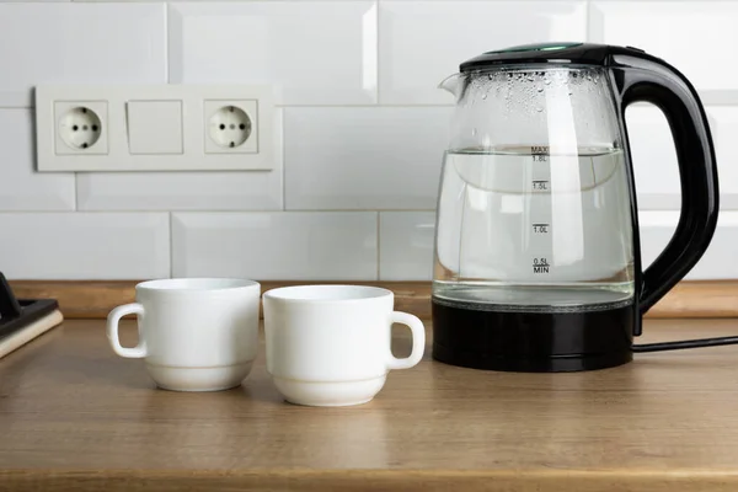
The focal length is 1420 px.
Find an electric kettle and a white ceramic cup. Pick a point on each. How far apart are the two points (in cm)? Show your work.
Electric kettle: pixel (560, 208), depth ≈ 105.6 cm
White ceramic cup: pixel (333, 342), depth ≈ 93.2 cm
Difference in the image plane ≈ 18.9 cm
Depth difference = 105.6 − 93.2 = 12.4 cm
Distance = √(difference in the image plane² + depth difference²) = √(18.9² + 12.4²) = 22.6 cm
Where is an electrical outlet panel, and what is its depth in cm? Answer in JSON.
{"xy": [154, 128], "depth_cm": 129.3}
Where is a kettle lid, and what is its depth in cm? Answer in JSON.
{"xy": [551, 54], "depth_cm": 104.5}
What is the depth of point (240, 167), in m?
1.293
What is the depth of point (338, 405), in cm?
95.0
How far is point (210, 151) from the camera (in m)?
1.292
